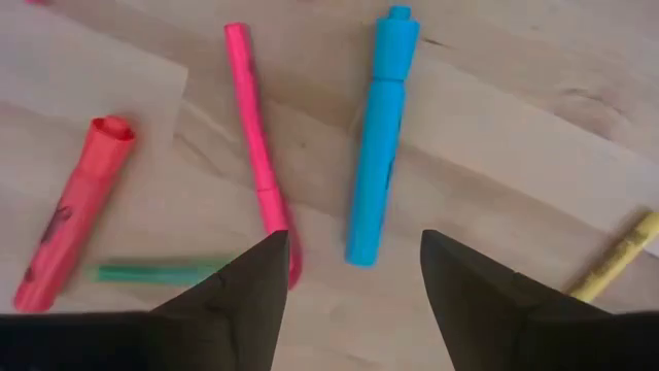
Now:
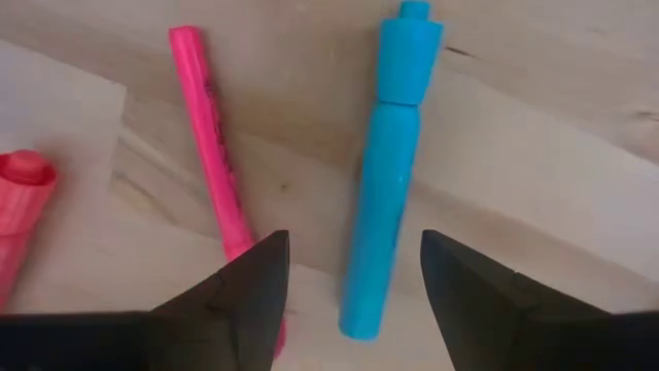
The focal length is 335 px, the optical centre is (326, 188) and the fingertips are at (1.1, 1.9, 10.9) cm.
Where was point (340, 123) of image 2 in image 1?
[344, 95]
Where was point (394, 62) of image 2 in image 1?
[386, 49]
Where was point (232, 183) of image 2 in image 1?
[264, 142]
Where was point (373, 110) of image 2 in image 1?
[370, 85]
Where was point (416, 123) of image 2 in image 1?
[402, 94]
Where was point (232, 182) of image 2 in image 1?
[264, 142]
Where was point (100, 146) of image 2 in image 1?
[166, 114]
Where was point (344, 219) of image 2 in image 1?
[348, 170]
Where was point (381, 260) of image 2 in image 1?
[377, 204]
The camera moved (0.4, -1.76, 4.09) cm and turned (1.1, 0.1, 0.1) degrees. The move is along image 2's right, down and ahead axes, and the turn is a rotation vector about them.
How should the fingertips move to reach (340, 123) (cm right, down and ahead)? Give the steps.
Match in image 1: (344, 95)
Lens distortion: small
Without the rotation = (344, 95) rotated by (-1.1, -0.1, -0.1) degrees = (343, 102)
Parallax in y = 102 − 123 = -21 px
Pixels from centre = 102 − 188 = -86 px
Depth = (focal length × move down − pixels from centre × move ahead) / parallax = (335 × (-1.76) − (-86) × 4.09) / (-21) = (-589.6 − (-351.74)) / (-21) = -237.86 / (-21) = 11.3 cm
Right of the camera = (x − centre x) × depth / focal length = (340 − 326) × 11.3 / 335 = 0.5 cm
Down from the camera = (y − centre y) × depth / focal length = (123 − 188) × 11.3 / 335 = -2.2 cm
Offset = (right, down, depth) − fingertips = (0.5, -2.2, 11.3) − (1.1, 1.9, 10.9) = (-0.6, -4.1, 0.4) cm
Would the fingertips close on that exact spot? no
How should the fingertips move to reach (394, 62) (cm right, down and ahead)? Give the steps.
Match in image 1: (386, 49)
Lens distortion: small
Without the rotation = (386, 49) rotated by (-1.1, -0.1, -0.1) degrees = (385, 56)
Parallax in x = 385 − 394 = -9 px, too small to triangulate
Estimated depth ≈ 9.7 cm
Right of the camera = (x − centre x) × depth / focal length = (394 − 326) × 9.7 / 335 = 2.0 cm
Down from the camera = (y − centre y) × depth / focal length = (62 − 188) × 9.7 / 335 = -3.6 cm
Offset = (right, down, depth) − fingertips = (2.0, -3.6, 9.7) − (1.1, 1.9, 10.9) = (0.9, -5.5, -1.2) cm
Would the fingertips close on that exact spot? no
